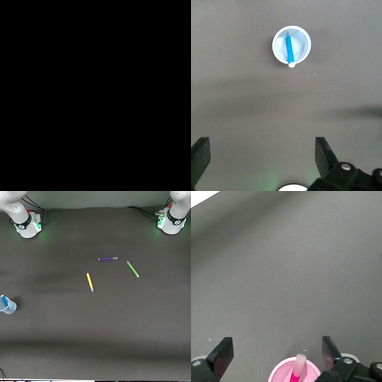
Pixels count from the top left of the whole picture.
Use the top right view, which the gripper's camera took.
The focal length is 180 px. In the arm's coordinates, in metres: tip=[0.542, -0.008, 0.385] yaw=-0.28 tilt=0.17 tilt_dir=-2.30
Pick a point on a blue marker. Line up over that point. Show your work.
Blue marker: pixel (289, 50)
Where the gripper would land: (275, 65)
Gap right in the image: about 0.040 m
Gap up in the image: about 0.053 m
Image right, in the arm's axes = (cos(yaw), sin(yaw)) = (cos(-0.28), sin(-0.28)) = (0.961, -0.276)
Image up, in the arm's axes = (-sin(yaw), cos(yaw)) = (0.276, 0.961)
Move = gap right * image right + gap up * image up = 0.040 * (0.961, -0.276) + 0.053 * (0.276, 0.961) = (0.053, 0.040) m
Goal = tip + move = (0.542, -0.008) + (0.053, 0.040) = (0.595, 0.032) m
Length of the move = sqrt(0.053^2 + 0.040^2) = 0.066 m
Lined up to begin with (within 0.02 m)? 0.066 >= 0.02, so no
